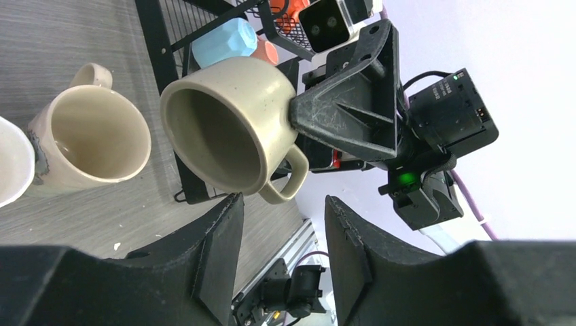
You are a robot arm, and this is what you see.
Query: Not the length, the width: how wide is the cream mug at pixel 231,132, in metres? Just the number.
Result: 0.064
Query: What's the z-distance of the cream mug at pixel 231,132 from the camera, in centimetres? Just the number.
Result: 17.0
